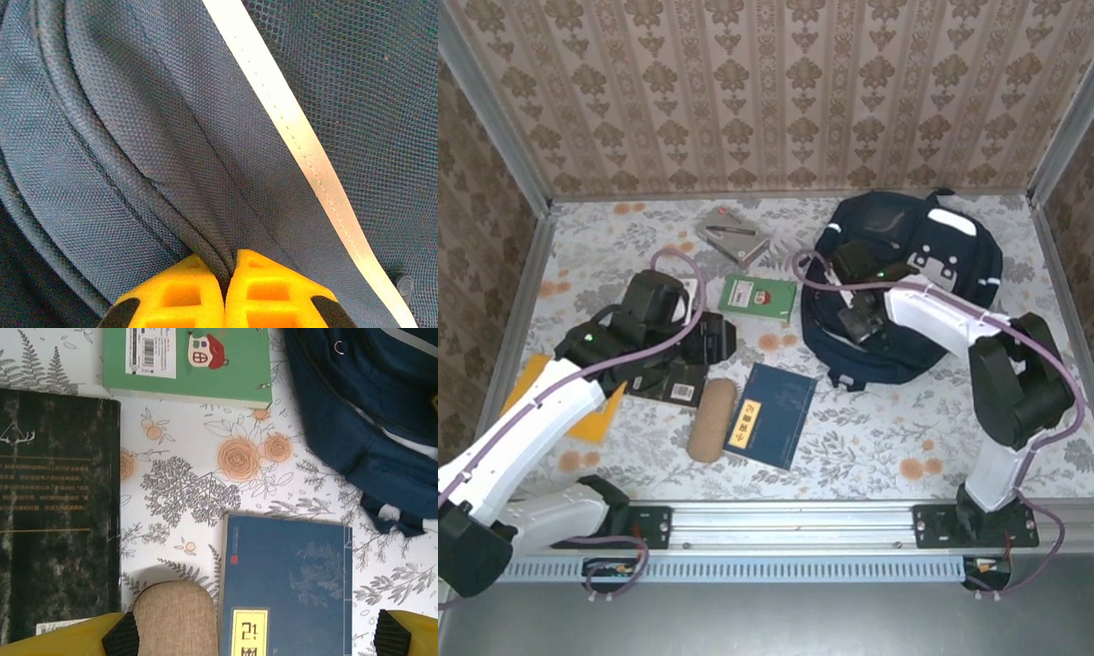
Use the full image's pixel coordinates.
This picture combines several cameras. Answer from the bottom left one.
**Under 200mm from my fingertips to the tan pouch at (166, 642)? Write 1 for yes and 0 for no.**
1

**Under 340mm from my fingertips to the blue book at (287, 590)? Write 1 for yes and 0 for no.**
1

